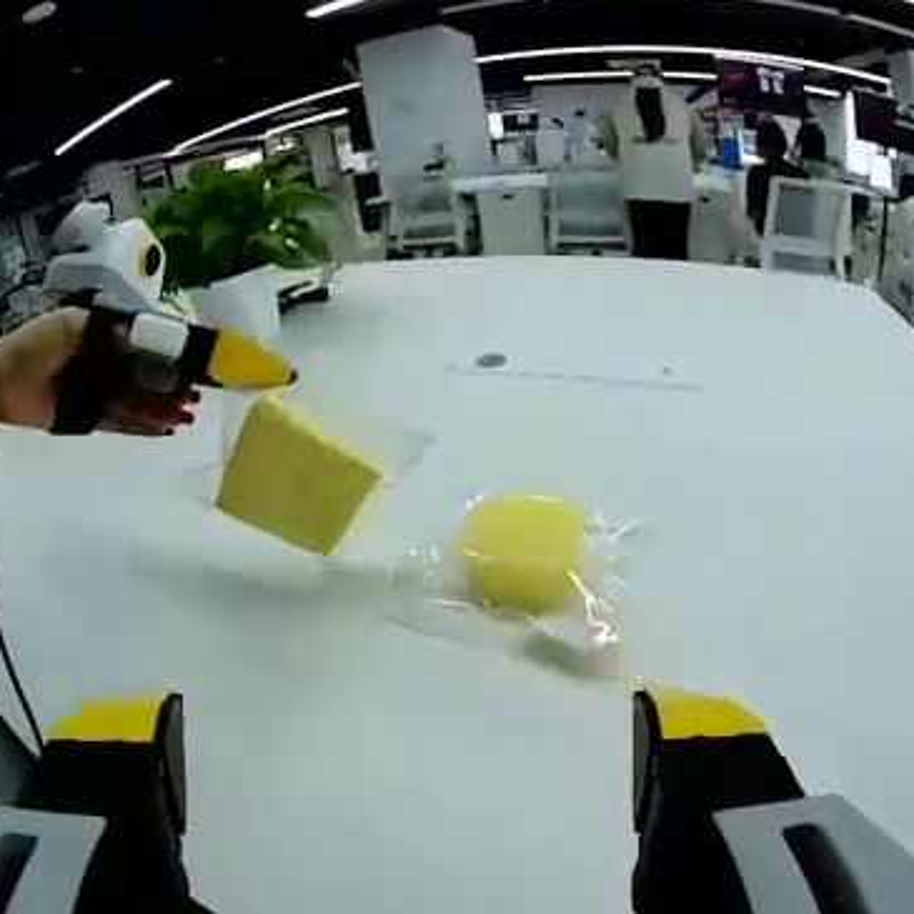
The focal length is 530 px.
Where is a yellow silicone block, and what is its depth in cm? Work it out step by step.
Position in the image: (294, 482)
Edges: (235, 447), (356, 507)
Apparent size = sqrt((356 - 235)**2 + (507 - 447)**2) = 135 px
Actual size ~ 7.9 cm
Distance = focal length * actual size / apparent size = 530 * 7.9 / 135 = 31.0 cm
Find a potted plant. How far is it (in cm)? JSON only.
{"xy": [234, 226], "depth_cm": 72.7}
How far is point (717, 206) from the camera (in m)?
2.29
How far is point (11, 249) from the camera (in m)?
4.38
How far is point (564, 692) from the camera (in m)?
0.26
